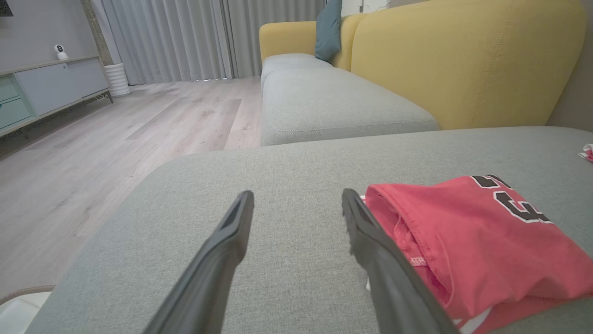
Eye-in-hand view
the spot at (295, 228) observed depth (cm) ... 27.2
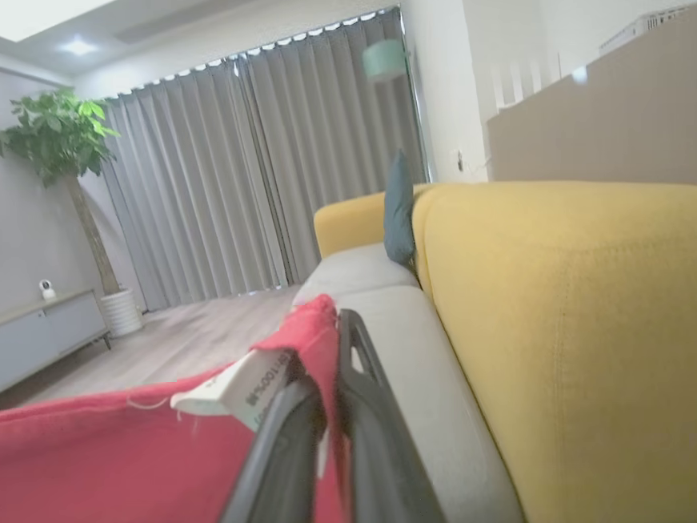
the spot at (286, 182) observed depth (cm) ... 367.2
